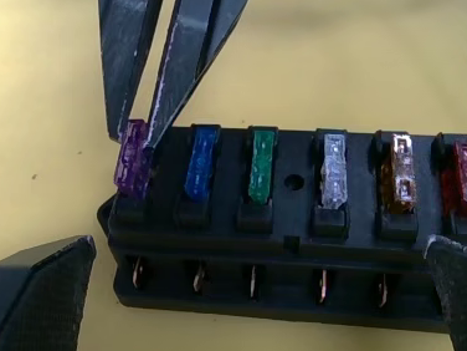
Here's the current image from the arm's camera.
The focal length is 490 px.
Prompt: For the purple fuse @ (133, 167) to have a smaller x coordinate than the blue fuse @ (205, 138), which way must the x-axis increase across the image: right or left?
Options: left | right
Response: right

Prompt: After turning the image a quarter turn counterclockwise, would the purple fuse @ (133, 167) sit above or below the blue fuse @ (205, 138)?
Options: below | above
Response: below

